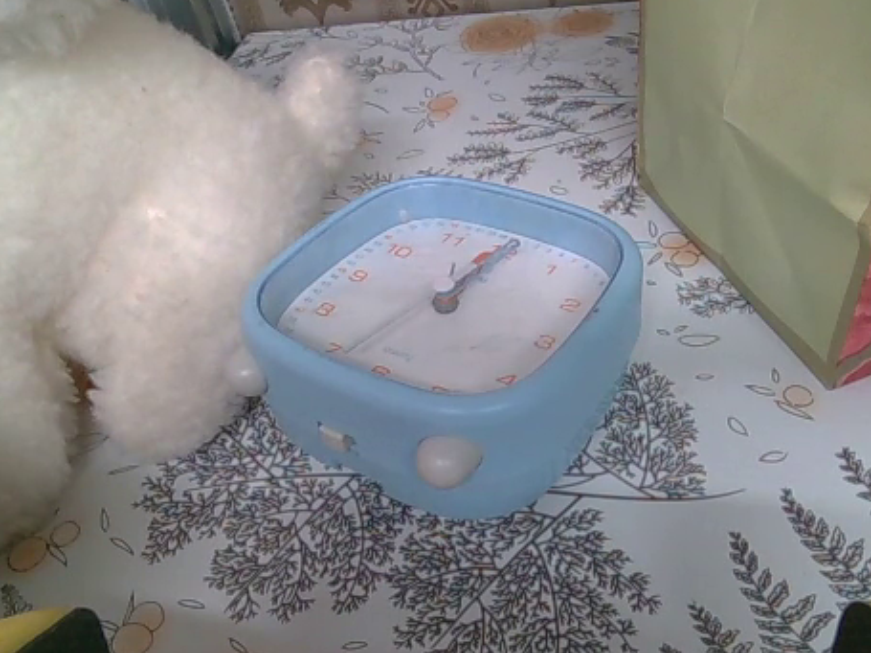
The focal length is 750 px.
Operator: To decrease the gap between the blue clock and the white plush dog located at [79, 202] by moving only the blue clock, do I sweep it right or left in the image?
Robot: Left.
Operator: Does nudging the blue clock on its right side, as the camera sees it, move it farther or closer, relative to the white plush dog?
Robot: Closer.
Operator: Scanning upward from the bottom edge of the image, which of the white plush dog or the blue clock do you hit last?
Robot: The white plush dog.
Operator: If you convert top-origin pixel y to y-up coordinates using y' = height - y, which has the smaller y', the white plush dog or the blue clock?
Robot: The blue clock.
